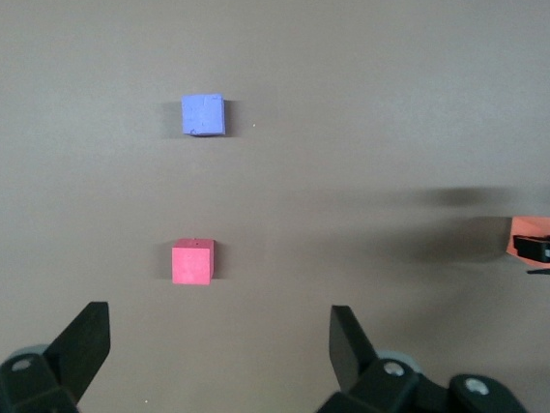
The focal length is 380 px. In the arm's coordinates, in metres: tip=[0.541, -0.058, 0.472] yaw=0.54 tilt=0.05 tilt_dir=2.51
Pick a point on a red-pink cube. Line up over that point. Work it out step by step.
Red-pink cube: at (192, 253)
Spot straight below the gripper: (243, 208)
Offset right in the picture ≈ -0.079 m
Offset up in the picture ≈ -0.064 m
Picture right, in the arm's axes = (cos(yaw), sin(yaw)) = (cos(0.54), sin(0.54)) = (0.858, 0.514)
Picture up, in the arm's axes = (-sin(yaw), cos(yaw)) = (-0.514, 0.858)
Move = offset right × picture right + offset up × picture up = -0.079 × (0.858, 0.514) + (-0.064) × (-0.514, 0.858) = (-0.035, -0.096) m
Goal = tip + move = (0.541, -0.058) + (-0.035, -0.096) = (0.506, -0.154) m
Length of the move = √((-0.035)² + (-0.096)²) = 0.102 m
Already lined up (within 0.02 m)? 0.102 ≥ 0.02, so no
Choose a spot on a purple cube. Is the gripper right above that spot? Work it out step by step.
Purple cube: at (203, 108)
Spot straight below the gripper: (243, 208)
Offset right in the picture ≈ -0.055 m
Offset up in the picture ≈ 0.160 m
Picture right, in the arm's axes = (cos(yaw), sin(yaw)) = (cos(0.54), sin(0.54)) = (0.858, 0.514)
Picture up, in the arm's axes = (-sin(yaw), cos(yaw)) = (-0.514, 0.858)
Move = offset right × picture right + offset up × picture up = -0.055 × (0.858, 0.514) + 0.160 × (-0.514, 0.858) = (-0.129, 0.109) m
Goal = tip + move = (0.541, -0.058) + (-0.129, 0.109) = (0.412, 0.051) m
Length of the move = √((-0.129)² + 0.109²) = 0.169 m
Lined up (within 0.02 m)? 0.169 ≥ 0.02, so no
